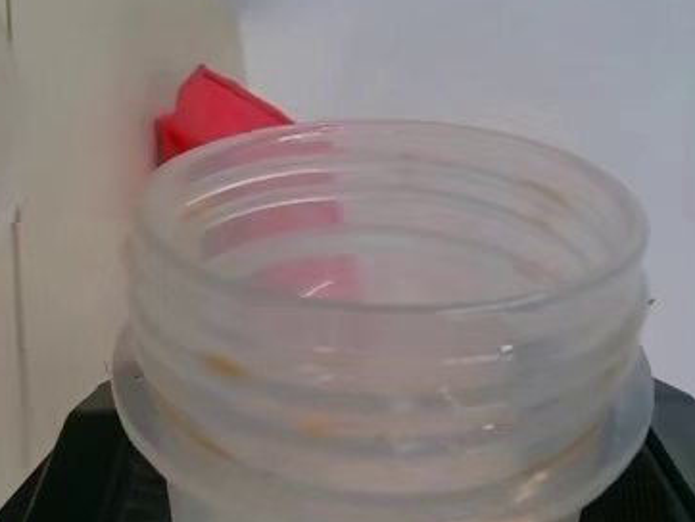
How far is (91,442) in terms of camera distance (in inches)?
2.63

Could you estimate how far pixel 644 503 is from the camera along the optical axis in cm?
6.8

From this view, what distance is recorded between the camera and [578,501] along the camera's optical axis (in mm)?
68

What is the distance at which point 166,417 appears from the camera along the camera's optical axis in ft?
0.224

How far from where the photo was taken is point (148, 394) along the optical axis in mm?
69

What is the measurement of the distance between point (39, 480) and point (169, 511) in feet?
0.045

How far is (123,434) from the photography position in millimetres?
67

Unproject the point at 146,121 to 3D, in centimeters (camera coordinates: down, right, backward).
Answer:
(-9.9, -14.3, -53.7)

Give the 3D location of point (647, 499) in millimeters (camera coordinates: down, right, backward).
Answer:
(22, 27, -68)

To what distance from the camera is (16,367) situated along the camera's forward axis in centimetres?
31.5

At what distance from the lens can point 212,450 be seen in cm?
6.7

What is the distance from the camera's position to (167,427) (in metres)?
0.068

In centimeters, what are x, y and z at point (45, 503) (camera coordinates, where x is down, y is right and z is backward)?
(2.1, -2.6, -6.2)
